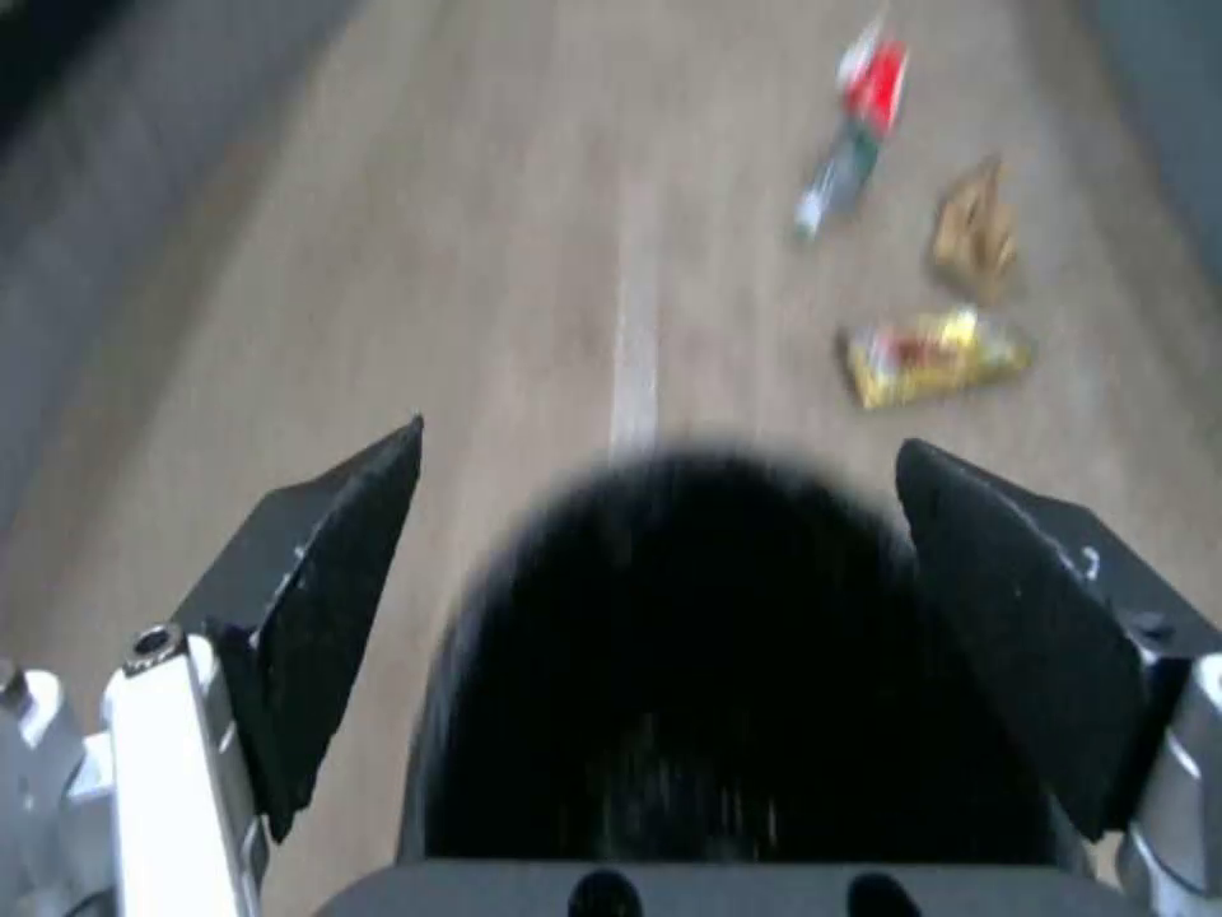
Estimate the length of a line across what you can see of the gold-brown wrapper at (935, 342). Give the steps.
Actual size ≈ 8.8 cm
Edge pixels: (929, 314), (948, 393)
Apparent size = √((948 − 929)² + (393 − 314)²) = 81 px
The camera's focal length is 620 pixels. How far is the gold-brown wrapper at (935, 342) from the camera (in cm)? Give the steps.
Depth = focal length × actual size / apparent size = 620 × 8.8 / 81 = 67.4 cm
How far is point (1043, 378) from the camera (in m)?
0.70
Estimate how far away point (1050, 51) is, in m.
1.03
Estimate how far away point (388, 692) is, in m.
0.51
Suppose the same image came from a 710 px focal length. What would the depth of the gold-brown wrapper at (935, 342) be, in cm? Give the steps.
Depth = focal length × actual size / apparent size = 710 × 8.8 / 81 = 77.1 cm
